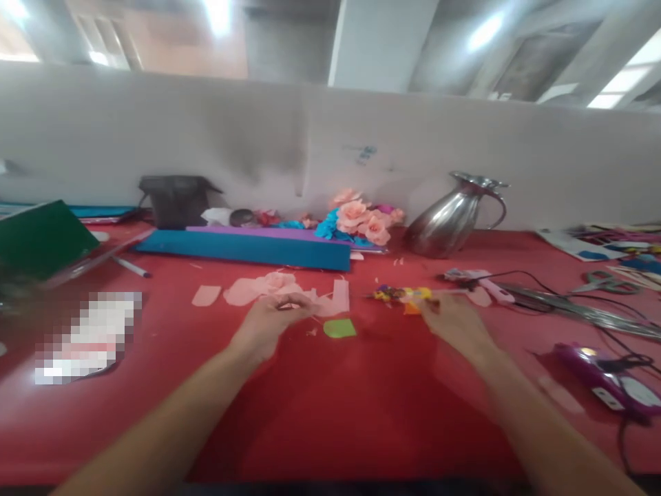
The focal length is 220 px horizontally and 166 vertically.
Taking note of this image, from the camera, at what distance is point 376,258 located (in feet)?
1.86

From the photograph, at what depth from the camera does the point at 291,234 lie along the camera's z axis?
1.853ft

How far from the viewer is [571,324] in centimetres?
46.7

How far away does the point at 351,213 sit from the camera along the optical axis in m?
0.52

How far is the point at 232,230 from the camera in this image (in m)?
0.55

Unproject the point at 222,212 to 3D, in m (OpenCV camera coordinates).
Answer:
(-0.291, -0.126, 0.554)

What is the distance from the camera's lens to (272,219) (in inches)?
23.56

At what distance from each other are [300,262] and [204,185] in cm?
36.7

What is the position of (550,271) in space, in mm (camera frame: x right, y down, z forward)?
(564, 79, 630)

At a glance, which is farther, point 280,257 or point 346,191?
point 346,191

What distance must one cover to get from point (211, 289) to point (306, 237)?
0.28m

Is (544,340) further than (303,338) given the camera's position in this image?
Yes

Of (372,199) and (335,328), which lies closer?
(335,328)

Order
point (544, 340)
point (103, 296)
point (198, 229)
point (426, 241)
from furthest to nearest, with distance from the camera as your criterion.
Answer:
point (426, 241), point (198, 229), point (544, 340), point (103, 296)

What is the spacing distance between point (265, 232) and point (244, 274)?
0.17m

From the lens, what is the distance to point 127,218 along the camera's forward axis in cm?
53.1

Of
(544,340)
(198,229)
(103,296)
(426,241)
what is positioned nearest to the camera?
(103,296)

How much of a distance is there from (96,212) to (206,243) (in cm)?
34.8

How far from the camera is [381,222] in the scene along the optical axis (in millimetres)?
498

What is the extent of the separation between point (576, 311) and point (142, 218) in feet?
3.52

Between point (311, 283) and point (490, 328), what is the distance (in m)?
0.34

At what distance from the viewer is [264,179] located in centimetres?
55.2

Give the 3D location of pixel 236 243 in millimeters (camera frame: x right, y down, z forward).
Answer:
(-219, -14, 479)
